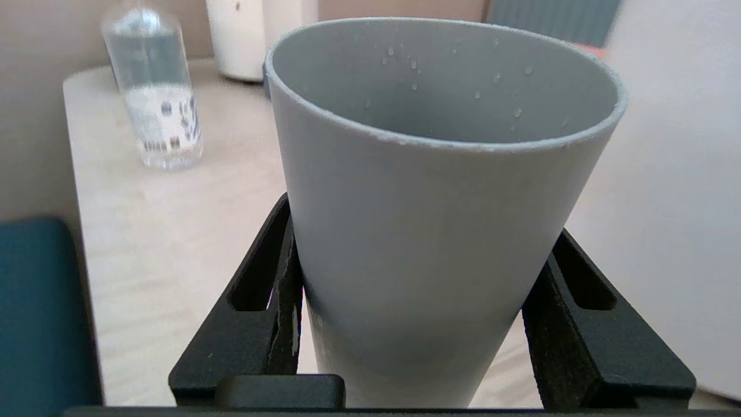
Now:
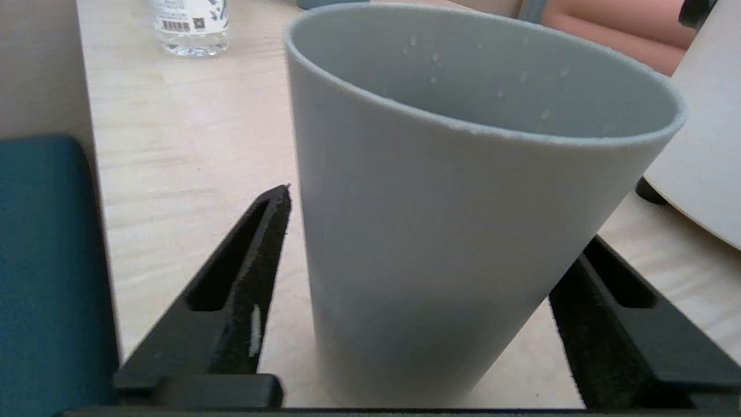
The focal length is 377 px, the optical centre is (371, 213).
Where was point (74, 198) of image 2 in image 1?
[60, 283]
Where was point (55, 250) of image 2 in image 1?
[42, 338]
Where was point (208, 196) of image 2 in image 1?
[182, 319]
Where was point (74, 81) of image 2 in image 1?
[61, 167]
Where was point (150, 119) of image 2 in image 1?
[134, 242]
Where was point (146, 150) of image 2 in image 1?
[131, 276]
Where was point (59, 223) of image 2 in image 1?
[45, 310]
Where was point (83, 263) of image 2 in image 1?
[69, 349]
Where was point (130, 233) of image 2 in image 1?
[119, 361]
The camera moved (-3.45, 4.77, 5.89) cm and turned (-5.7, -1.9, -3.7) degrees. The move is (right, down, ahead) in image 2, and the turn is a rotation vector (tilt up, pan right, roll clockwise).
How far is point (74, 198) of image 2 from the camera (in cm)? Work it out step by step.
In image 1: (60, 283)
Lens distortion: small
Without the rotation = (60, 283) rotated by (5.7, 1.9, 3.7) degrees = (81, 225)
Parallax in y = 225 - 198 = 27 px
Pixels from centre = 225 - 213 = 12 px
Depth = (focal length · move down - pixels from centre · move ahead) / parallax = (377 · 4.77 - 12 · 5.89) / 27 = (1798.29 - 70.68) / 27 = 1727.61 / 27 = 64.0 cm
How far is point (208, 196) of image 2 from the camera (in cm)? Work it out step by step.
In image 1: (182, 319)
Lens distortion: small
Without the rotation = (182, 319) rotated by (5.7, 1.9, 3.7) degrees = (196, 267)
Parallax in y = 267 - 196 = 71 px
Pixels from centre = 267 - 213 = 54 px
Depth = (focal length · move down - pixels from centre · move ahead) / parallax = (377 · 4.77 - 54 · 5.89) / 71 = (1798.29 - 318.06) / 71 = 1480.23 / 71 = 20.8 cm
